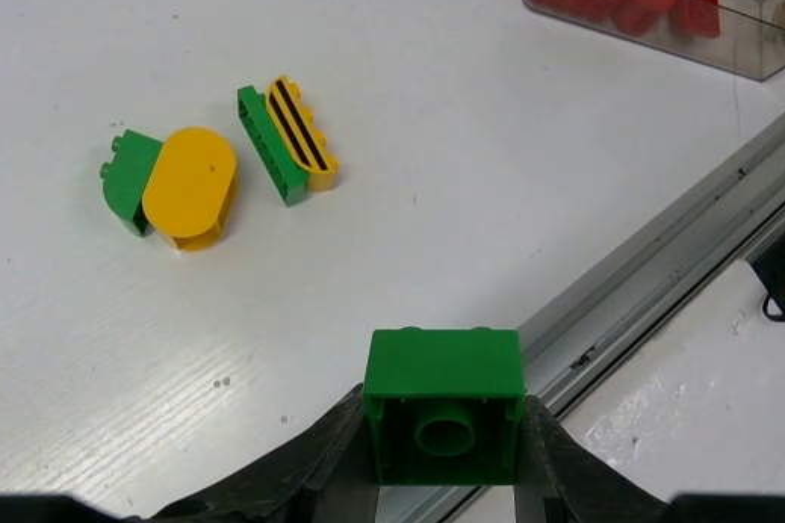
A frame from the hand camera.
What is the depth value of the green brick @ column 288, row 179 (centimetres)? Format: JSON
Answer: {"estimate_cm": 33.5}
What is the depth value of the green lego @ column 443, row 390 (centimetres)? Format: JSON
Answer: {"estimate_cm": 12.6}
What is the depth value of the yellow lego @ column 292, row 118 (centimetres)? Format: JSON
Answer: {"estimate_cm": 33.9}
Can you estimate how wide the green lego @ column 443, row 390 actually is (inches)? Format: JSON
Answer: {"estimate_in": 1.3}
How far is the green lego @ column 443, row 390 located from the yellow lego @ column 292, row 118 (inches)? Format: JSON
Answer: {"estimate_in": 10.7}
